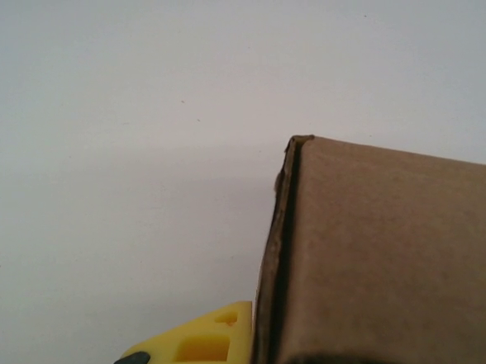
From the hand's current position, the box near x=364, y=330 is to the right.
